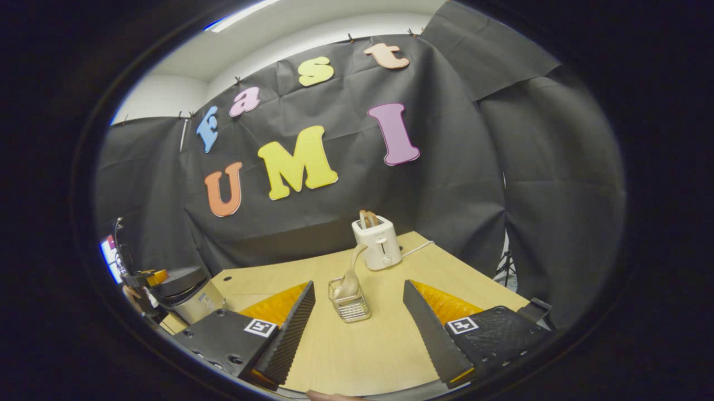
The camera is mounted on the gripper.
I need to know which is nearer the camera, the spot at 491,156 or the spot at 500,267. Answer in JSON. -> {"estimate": "spot at 491,156"}
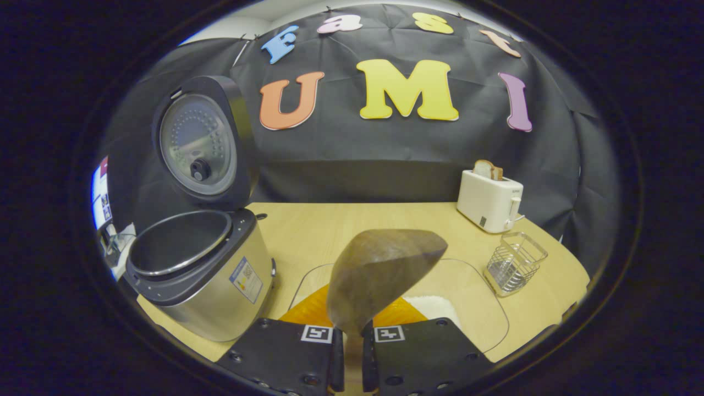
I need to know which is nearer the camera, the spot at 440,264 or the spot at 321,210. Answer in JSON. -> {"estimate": "spot at 440,264"}
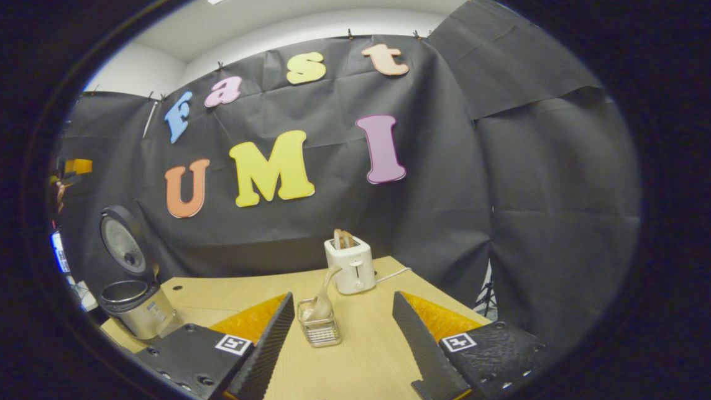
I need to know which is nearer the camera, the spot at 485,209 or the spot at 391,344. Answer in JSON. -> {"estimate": "spot at 391,344"}
